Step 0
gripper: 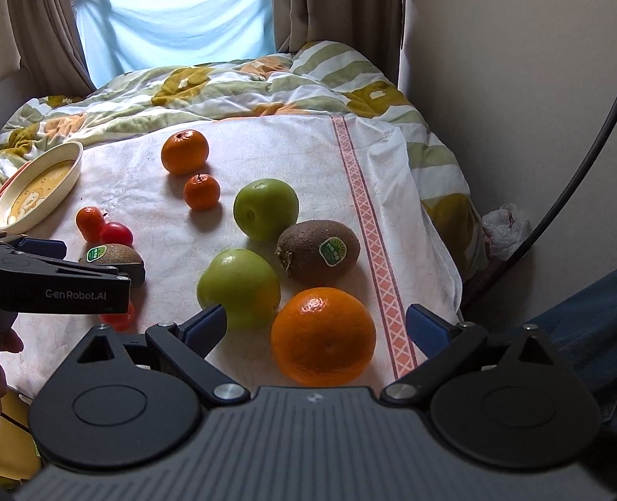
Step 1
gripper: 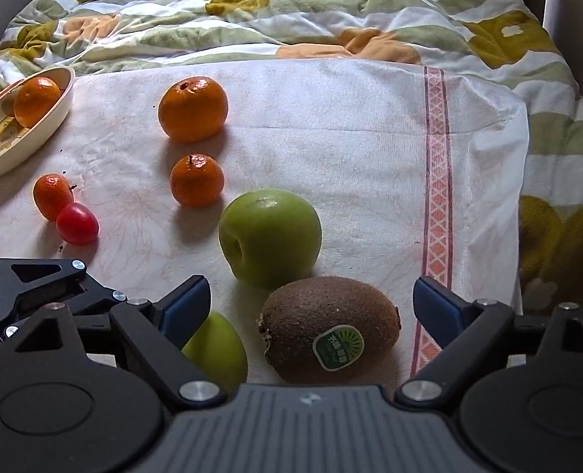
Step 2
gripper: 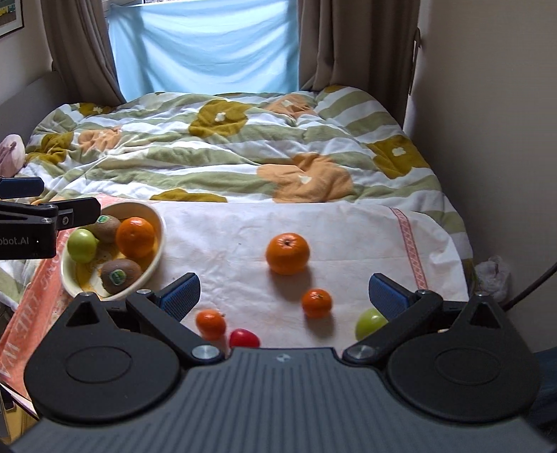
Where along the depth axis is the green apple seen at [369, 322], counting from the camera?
26.5 cm.

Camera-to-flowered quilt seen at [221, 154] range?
85.6 cm.

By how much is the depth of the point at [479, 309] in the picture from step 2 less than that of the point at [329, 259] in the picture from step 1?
14.8 cm.

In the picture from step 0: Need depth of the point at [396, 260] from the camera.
23.6 cm.

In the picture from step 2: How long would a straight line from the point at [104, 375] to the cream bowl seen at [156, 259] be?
31.5 cm.

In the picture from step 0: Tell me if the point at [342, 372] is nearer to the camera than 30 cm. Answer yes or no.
Yes.

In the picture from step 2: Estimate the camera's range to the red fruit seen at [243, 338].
27.5 cm.

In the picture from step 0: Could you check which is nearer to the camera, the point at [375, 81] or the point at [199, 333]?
The point at [199, 333].

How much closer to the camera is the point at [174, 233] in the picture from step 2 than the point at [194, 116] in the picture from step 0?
36.5 cm.

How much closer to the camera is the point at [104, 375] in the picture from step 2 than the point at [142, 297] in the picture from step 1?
18.0 cm.

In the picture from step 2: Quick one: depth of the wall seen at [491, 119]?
62.7 cm.

